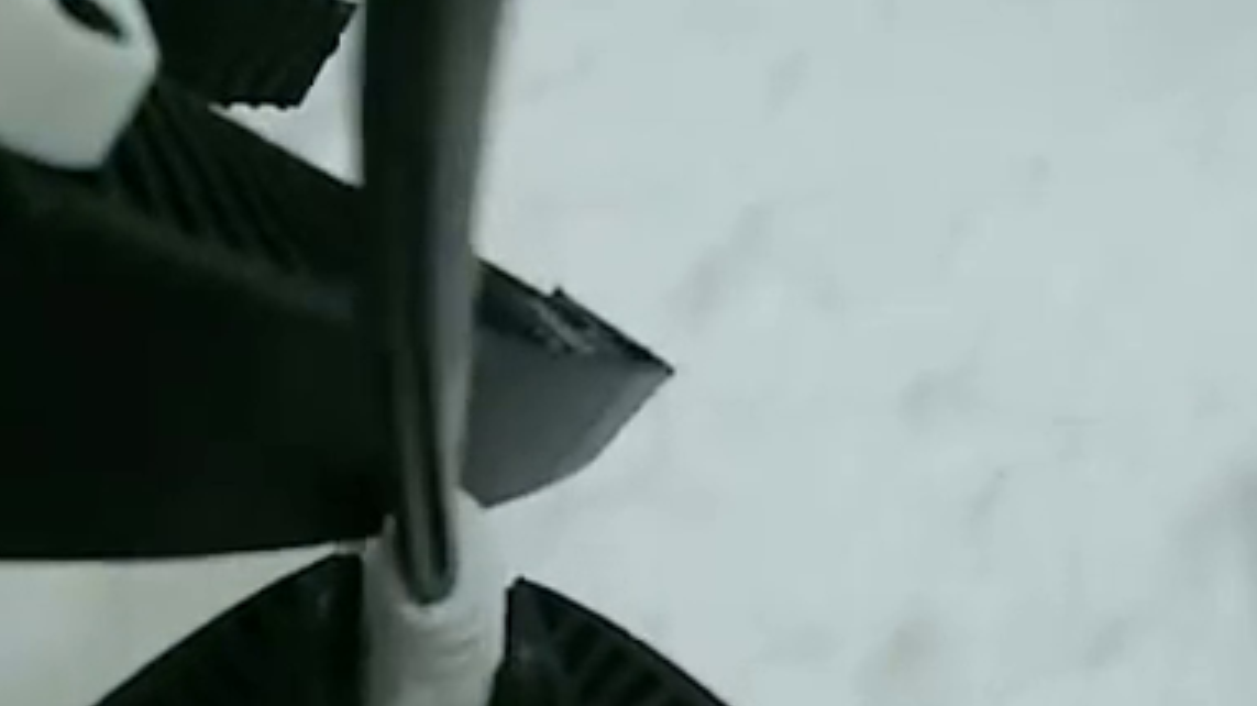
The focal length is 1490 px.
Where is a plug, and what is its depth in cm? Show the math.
Location: (423, 684)
Edges: (368, 648), (499, 657)
Apparent span = √((499 - 368)² + (657 - 648)²) = 131 px
Real span ≈ 1.1 cm
Distance = focal length · real span / apparent span = 1490 · 1.1 / 131 = 12.5 cm
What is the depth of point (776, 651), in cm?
21.4
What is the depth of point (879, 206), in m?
0.26
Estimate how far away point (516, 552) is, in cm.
22.4
